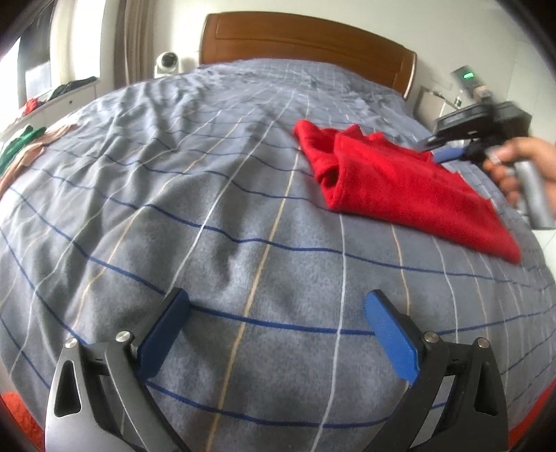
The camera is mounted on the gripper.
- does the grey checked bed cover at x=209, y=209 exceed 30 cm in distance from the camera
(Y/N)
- N
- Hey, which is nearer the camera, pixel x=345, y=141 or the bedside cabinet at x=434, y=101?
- I'd say pixel x=345, y=141.
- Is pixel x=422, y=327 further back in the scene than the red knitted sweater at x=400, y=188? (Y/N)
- N
